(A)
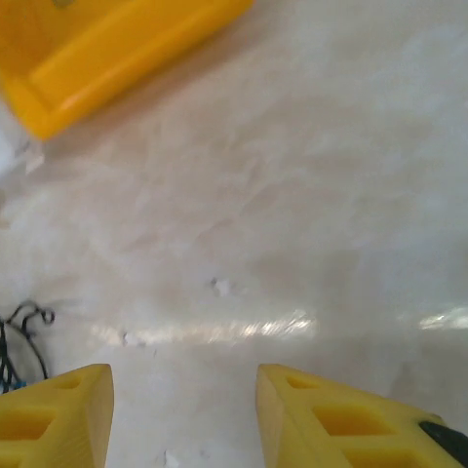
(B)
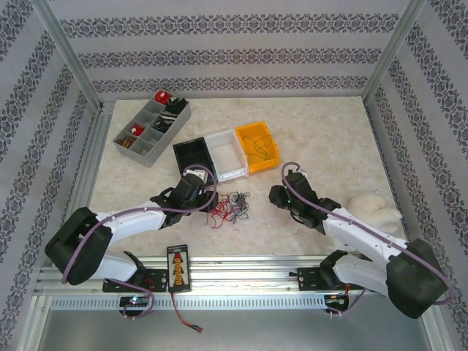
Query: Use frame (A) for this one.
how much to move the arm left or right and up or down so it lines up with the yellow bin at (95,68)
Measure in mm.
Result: left 40 millimeters, up 66 millimeters
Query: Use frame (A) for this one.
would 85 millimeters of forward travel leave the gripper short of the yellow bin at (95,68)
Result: yep
